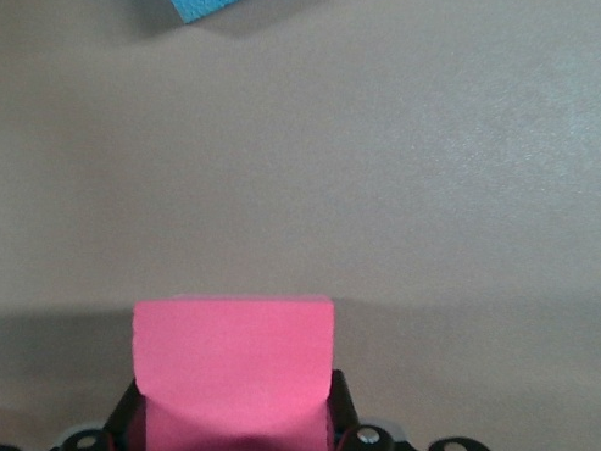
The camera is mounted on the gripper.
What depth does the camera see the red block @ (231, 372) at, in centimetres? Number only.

13

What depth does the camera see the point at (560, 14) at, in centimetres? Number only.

22

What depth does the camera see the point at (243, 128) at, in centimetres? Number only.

22

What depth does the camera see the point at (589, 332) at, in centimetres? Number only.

22

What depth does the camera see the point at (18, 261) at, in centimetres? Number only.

22

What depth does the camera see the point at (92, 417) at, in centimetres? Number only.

22

